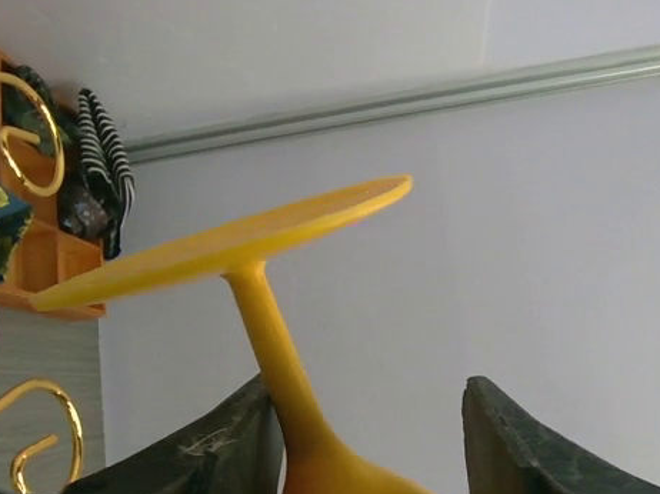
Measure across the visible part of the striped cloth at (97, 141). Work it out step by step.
Physical size ≈ 17.4 cm
Opposite edges: (83, 89), (122, 229)
Size in the image = √((122 − 83)² + (229 − 89)²) = 145 px
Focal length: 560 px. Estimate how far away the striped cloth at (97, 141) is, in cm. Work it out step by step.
Distance = focal length × physical size ÷ size in the image = 560 × 17.4 ÷ 145 = 67.2 cm
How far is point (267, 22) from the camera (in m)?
0.631
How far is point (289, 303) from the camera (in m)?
0.810
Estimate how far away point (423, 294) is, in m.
0.790
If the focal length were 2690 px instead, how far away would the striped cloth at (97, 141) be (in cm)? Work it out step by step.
Distance = focal length × physical size ÷ size in the image = 2690 × 17.4 ÷ 145 = 322.8 cm
